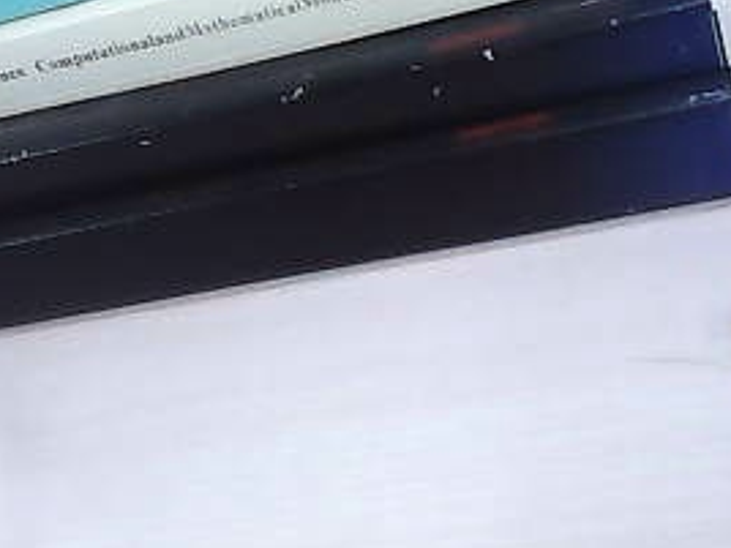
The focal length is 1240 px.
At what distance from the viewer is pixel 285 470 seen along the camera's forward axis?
283 mm

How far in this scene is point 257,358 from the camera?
315 mm

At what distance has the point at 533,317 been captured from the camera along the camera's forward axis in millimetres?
290

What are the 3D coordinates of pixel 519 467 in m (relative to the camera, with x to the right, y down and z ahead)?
(0.032, 0.040, 0.259)

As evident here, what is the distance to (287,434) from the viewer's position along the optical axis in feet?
0.95

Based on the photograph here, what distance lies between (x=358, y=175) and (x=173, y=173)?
0.05 metres

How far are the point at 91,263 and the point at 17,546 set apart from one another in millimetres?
82

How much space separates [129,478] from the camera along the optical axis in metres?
0.30

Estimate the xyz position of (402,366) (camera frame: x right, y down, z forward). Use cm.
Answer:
(0.9, 2.2, 29.4)

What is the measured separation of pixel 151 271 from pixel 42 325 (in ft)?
0.14

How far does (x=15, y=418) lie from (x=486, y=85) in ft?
0.49

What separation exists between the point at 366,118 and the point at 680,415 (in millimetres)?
111

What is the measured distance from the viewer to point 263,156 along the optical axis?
324 millimetres

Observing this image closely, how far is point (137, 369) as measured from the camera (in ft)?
1.08

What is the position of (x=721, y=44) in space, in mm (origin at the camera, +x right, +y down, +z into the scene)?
(82, -53, 282)

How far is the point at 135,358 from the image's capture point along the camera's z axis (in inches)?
13.09

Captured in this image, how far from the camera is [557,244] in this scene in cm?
30.6

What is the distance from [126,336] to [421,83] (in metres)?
0.11
